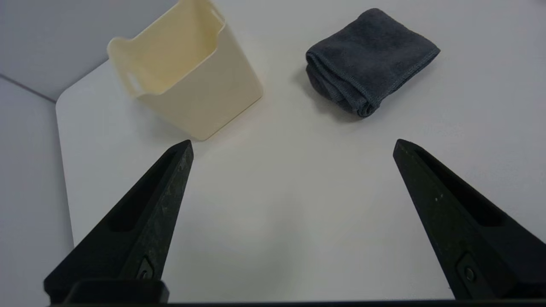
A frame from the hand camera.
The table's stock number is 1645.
1. Depth estimate for the box at 205,95, please.
29.9 cm
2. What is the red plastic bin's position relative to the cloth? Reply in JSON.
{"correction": "the plastic bin is cream, not red", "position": "left of the cloth"}
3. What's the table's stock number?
The table's stock number is 1645.
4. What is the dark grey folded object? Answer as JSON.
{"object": "folded cloth"}
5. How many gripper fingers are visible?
There are two gripper fingers visible.
